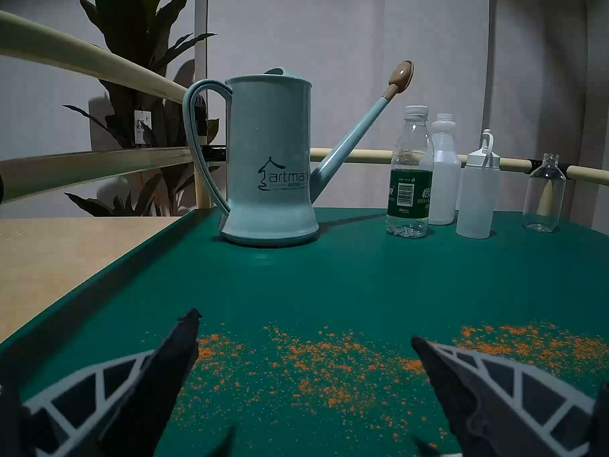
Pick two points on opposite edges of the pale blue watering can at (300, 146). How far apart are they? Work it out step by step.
True span ≈ 20.1 cm
Edge pixels: (297, 76), (306, 240)
Apparent span = √((306 − 297)² + (240 − 76)²) = 164 px
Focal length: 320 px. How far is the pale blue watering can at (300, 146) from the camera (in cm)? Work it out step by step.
Depth = focal length × true span / apparent span = 320 × 20.1 / 164 = 39.2 cm
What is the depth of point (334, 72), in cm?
151.2
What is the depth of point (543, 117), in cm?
166.4
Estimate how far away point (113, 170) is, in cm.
30.6
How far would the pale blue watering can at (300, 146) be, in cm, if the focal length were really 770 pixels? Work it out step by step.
Depth = focal length × true span / apparent span = 770 × 20.1 / 164 = 94.4 cm
